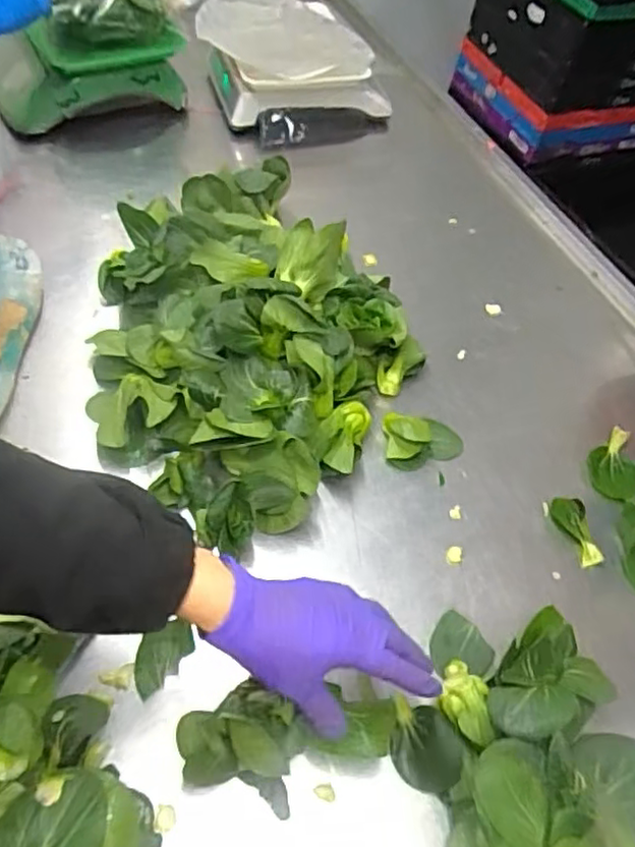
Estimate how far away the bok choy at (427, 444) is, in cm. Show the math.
Edge pixels: (381, 434), (463, 448)
Physical size ≈ 9.0 cm
Size in the image = √((463 - 381)² + (448 - 434)²) = 83 px
Focal length ≈ 660 px
Distance from the camera = focal length · physical size / size in the image = 660 · 9.0 / 83 = 71.6 cm
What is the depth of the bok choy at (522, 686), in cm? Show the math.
Edge pixels: (441, 695), (615, 695)
Physical size ≈ 14.5 cm
Size in the image = 615 - 441 = 174 px
Distance from the camera = focal length · physical size / size in the image = 660 · 14.5 / 174 = 55.0 cm
